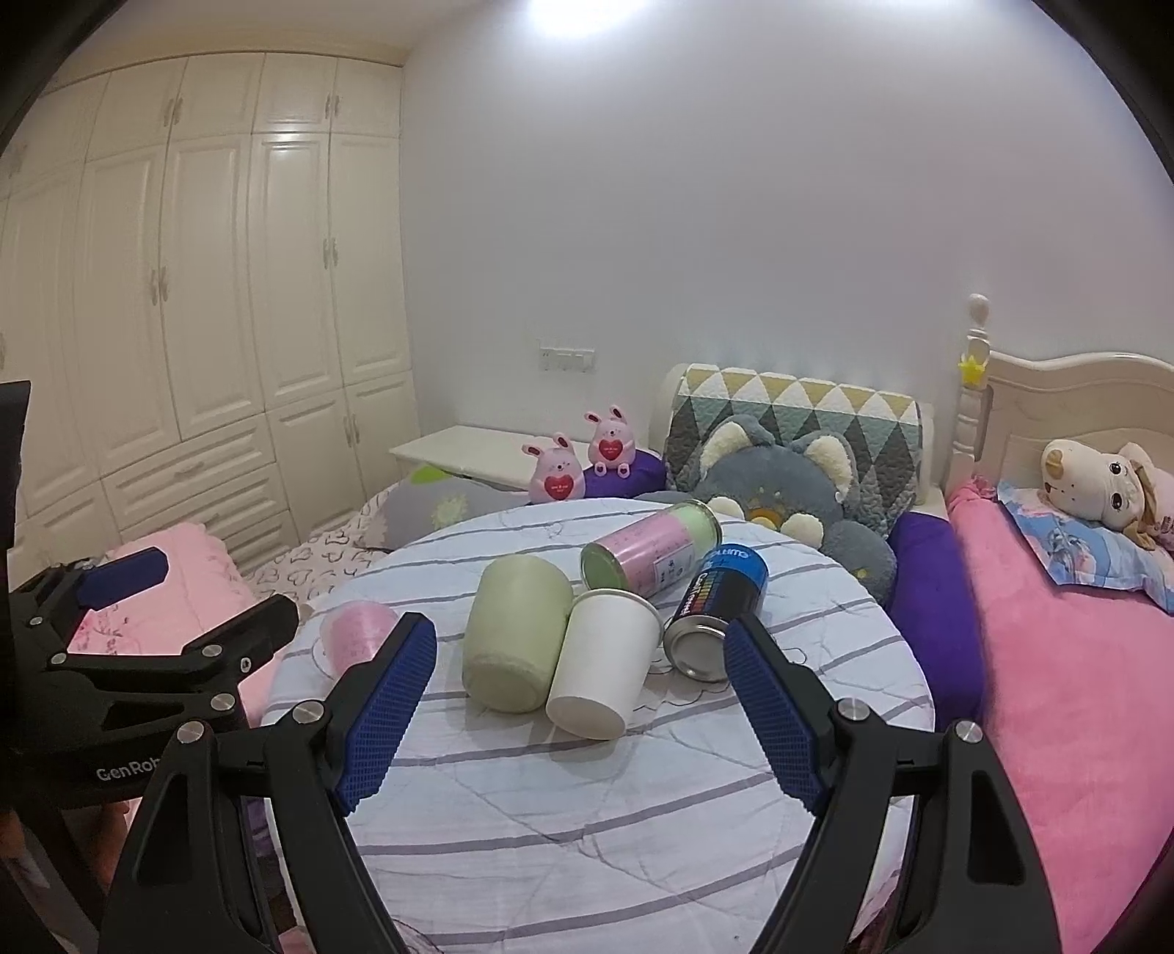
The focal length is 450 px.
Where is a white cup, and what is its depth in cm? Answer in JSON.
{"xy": [604, 672], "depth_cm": 26.4}
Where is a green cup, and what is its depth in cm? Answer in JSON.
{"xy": [517, 643], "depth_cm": 28.2}
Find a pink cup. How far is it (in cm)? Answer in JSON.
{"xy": [356, 635], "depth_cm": 28.4}
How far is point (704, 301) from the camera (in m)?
1.17
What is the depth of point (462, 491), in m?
1.31
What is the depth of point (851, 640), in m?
0.32
